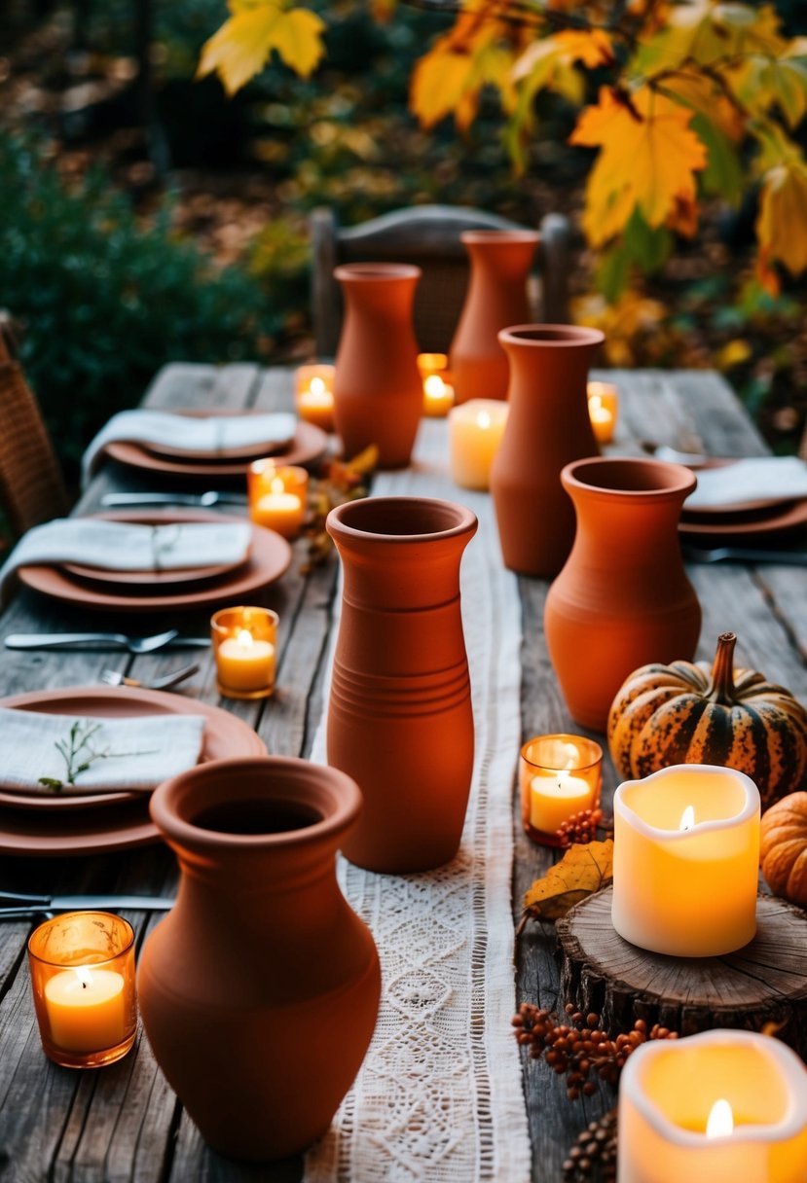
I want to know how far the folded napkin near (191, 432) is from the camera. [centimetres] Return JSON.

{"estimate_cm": 233.2}

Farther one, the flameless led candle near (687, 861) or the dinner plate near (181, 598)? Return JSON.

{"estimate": "dinner plate"}

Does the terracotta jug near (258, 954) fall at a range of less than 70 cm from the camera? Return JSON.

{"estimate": false}

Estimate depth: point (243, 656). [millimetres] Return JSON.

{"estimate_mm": 1712}

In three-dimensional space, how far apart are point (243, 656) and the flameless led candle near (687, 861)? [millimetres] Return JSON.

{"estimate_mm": 543}

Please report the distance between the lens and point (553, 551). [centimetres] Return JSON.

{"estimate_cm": 196.7}

